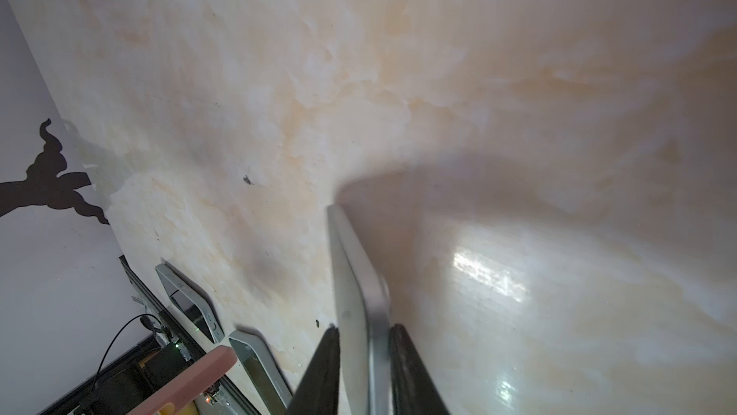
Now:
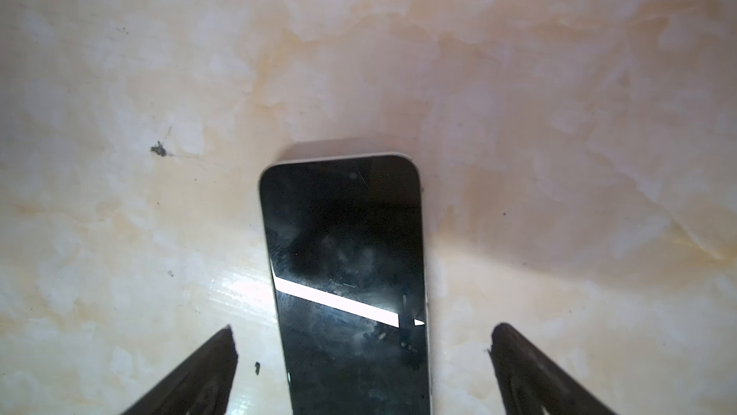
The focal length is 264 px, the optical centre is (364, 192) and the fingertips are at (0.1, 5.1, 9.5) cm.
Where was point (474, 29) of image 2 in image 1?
[443, 90]
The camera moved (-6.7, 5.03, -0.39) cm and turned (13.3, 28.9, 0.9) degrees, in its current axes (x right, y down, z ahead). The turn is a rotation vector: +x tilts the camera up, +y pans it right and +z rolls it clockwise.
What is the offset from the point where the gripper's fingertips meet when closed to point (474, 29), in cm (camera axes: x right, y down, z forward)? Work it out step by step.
Same point in image 1: (443, 90)
Lens distortion: small
Corrected for the turn = (443, 90) rotated by (-13.3, -28.9, -0.9) degrees = (305, 158)
Shift in x = 305 - 474 = -169 px
Pixels from centre = 305 - 364 = -59 px
Depth = (focal length * move right - pixels from centre * move ahead) / shift = (264 * (-6.7) - (-59) * (-0.39)) / (-169) = (-1768.8 - 23.01) / (-169) = -1791.81 / (-169) = 10.6 cm
Right of the camera ~ 4.4 cm
Down from the camera ~ -6.1 cm
Offset = (right, down, depth) - fingertips = (4.4, -6.1, 10.6) - (0.1, 5.1, 9.5) = (4.3, -11.2, 1.1) cm
Between the fingers? no
